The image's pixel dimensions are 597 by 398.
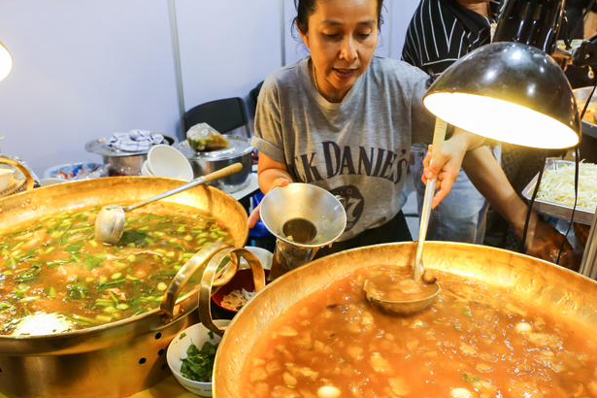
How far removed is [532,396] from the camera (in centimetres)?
115

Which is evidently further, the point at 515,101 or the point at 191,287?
the point at 191,287

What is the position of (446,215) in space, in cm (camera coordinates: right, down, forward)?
(129, 15, 378)

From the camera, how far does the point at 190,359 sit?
4.87 feet

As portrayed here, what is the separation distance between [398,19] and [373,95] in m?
7.29

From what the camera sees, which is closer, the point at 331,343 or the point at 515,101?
the point at 515,101

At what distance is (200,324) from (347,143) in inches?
48.8

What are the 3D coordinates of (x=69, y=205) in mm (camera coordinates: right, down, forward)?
(-1230, 36, 2401)

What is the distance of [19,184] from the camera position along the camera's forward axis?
8.34ft

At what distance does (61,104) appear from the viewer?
14.8ft

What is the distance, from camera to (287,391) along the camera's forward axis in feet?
3.89

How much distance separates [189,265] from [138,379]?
0.62m

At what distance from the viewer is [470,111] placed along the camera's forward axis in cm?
106

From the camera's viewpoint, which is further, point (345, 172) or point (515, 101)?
point (345, 172)

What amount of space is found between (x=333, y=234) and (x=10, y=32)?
387 cm

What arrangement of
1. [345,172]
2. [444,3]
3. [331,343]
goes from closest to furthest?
[331,343]
[345,172]
[444,3]

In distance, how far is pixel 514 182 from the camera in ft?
13.0

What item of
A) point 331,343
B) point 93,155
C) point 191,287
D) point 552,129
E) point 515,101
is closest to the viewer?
point 515,101

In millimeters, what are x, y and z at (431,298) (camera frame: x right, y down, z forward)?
(446, 334, 1446)

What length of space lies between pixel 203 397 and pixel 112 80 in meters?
4.37

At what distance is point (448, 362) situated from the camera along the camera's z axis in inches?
50.0

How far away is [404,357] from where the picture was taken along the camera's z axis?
1.30 m

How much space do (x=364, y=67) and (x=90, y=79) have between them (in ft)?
12.1
